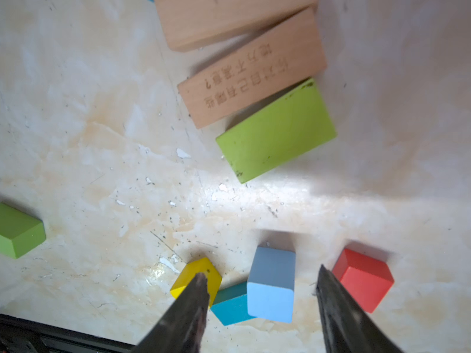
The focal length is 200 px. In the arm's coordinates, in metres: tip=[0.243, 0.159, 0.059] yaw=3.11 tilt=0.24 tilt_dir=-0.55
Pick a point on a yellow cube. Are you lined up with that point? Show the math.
Yellow cube: at (203, 266)
Spot straight below the gripper: (279, 222)
Offset right in the image ≈ -0.059 m
Offset up in the image ≈ -0.042 m
Image right, in the arm's axes = (cos(yaw), sin(yaw)) = (cos(3.11), sin(3.11)) = (-1.000, 0.032)
Image up, in the arm's axes = (-sin(yaw), cos(yaw)) = (-0.032, -1.000)
Move = offset right × image right + offset up × image up = -0.059 × (-1.000, 0.032) + (-0.042) × (-0.032, -1.000) = (0.060, 0.040) m
New position = tip + move = (0.243, 0.159) + (0.060, 0.040) = (0.303, 0.199) m
Length of the move = √(0.060² + 0.040²) = 0.072 m
Lined up (within 0.02 m)? 0.072 ≥ 0.02, so no
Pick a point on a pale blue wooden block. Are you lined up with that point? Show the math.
Pale blue wooden block: at (272, 272)
Spot straight below the gripper: (279, 222)
Offset right in the image ≈ -0.001 m
Offset up in the image ≈ -0.023 m
Image right, in the arm's axes = (cos(yaw), sin(yaw)) = (cos(3.11), sin(3.11)) = (-1.000, 0.032)
Image up, in the arm's axes = (-sin(yaw), cos(yaw)) = (-0.032, -1.000)
Move = offset right × image right + offset up × image up = -0.001 × (-1.000, 0.032) + (-0.023) × (-0.032, -1.000) = (0.002, 0.023) m
New position = tip + move = (0.243, 0.159) + (0.002, 0.023) = (0.245, 0.182) m
Length of the move = √(0.002² + 0.023²) = 0.023 m
Lined up (within 0.02 m)? 0.023 ≥ 0.02, so no
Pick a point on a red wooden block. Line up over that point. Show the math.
Red wooden block: at (362, 274)
Spot straight below the gripper: (279, 222)
Offset right in the image ≈ 0.056 m
Offset up in the image ≈ -0.019 m
Image right, in the arm's axes = (cos(yaw), sin(yaw)) = (cos(3.11), sin(3.11)) = (-1.000, 0.032)
Image up, in the arm's axes = (-sin(yaw), cos(yaw)) = (-0.032, -1.000)
Move = offset right × image right + offset up × image up = 0.056 × (-1.000, 0.032) + (-0.019) × (-0.032, -1.000) = (-0.055, 0.021) m
New position = tip + move = (0.243, 0.159) + (-0.055, 0.021) = (0.188, 0.180) m
Length of the move = √((-0.055)² + 0.021²) = 0.059 m
Lined up to begin with (within 0.02 m)? 0.059 ≥ 0.02, so no
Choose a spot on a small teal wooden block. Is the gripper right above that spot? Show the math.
Small teal wooden block: at (229, 308)
Spot straight below the gripper: (279, 222)
Offset right in the image ≈ -0.038 m
Offset up in the image ≈ -0.076 m
Image right, in the arm's axes = (cos(yaw), sin(yaw)) = (cos(3.11), sin(3.11)) = (-1.000, 0.032)
Image up, in the arm's axes = (-sin(yaw), cos(yaw)) = (-0.032, -1.000)
Move = offset right × image right + offset up × image up = -0.038 × (-1.000, 0.032) + (-0.076) × (-0.032, -1.000) = (0.040, 0.075) m
New position = tip + move = (0.243, 0.159) + (0.040, 0.075) = (0.283, 0.234) m
Length of the move = √(0.040² + 0.075²) = 0.085 m
Lined up (within 0.02 m)? 0.085 ≥ 0.02, so no
